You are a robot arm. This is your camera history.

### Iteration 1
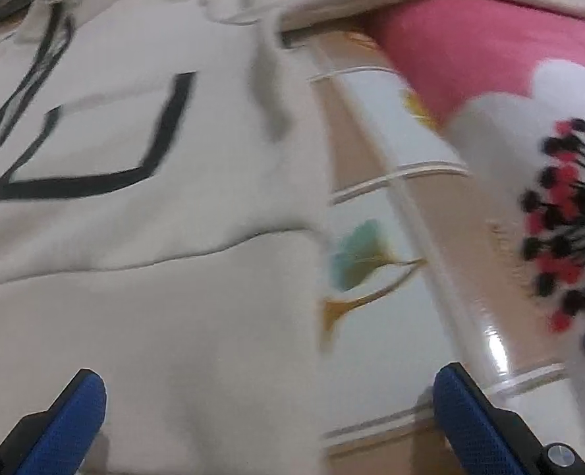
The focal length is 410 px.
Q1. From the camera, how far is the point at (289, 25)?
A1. 26.1 cm

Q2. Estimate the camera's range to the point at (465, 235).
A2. 15.2 cm

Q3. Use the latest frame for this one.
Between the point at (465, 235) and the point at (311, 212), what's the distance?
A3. 6.3 cm

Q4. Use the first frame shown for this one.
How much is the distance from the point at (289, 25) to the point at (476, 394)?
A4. 25.9 cm


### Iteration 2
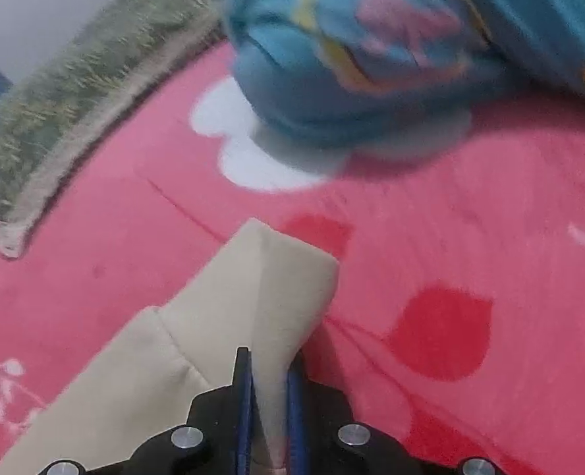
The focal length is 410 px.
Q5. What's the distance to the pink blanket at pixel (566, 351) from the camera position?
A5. 13.9 cm

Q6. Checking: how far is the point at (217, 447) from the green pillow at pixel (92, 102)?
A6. 40.5 cm


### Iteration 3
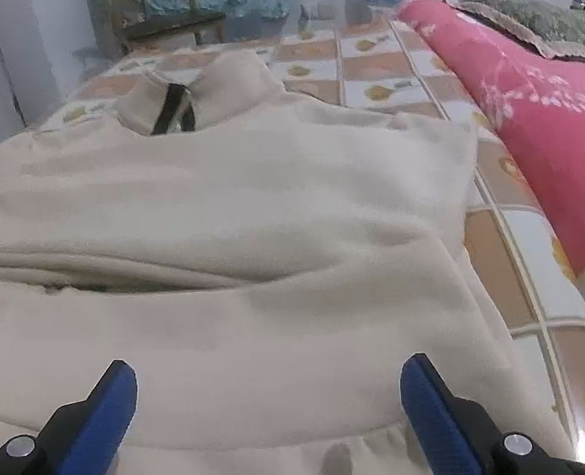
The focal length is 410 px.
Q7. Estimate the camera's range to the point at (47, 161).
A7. 32.1 cm

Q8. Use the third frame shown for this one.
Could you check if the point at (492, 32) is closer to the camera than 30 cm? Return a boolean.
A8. False

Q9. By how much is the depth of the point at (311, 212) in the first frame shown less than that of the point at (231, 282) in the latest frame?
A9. 5.6 cm


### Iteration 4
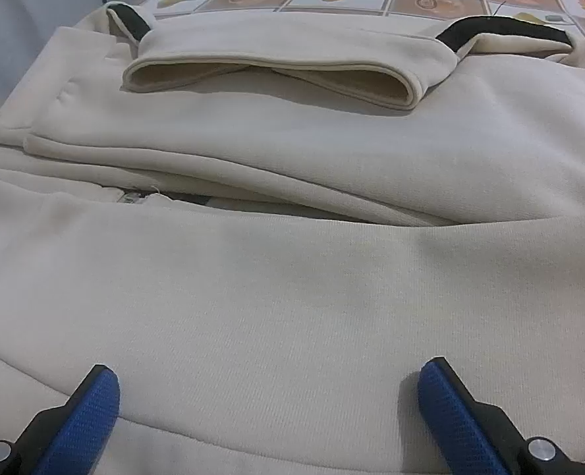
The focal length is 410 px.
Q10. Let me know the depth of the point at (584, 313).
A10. 10.7 cm

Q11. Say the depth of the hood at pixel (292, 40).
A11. 21.5 cm

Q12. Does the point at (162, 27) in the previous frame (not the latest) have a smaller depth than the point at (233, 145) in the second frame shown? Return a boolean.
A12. False

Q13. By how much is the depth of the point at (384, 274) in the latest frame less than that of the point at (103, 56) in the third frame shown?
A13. 176.7 cm

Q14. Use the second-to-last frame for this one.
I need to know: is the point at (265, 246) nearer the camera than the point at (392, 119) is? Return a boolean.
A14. True

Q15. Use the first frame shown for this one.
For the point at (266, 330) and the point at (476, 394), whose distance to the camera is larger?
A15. The point at (266, 330)

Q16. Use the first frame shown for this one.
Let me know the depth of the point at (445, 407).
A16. 10.2 cm

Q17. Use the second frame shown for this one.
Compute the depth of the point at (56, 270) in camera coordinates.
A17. 26.9 cm

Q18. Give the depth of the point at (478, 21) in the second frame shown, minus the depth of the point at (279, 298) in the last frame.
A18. 6.7 cm

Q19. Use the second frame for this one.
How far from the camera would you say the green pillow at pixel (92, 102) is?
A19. 37.7 cm

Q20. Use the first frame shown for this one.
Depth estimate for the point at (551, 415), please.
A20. 10.4 cm

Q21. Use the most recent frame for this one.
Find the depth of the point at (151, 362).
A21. 12.2 cm

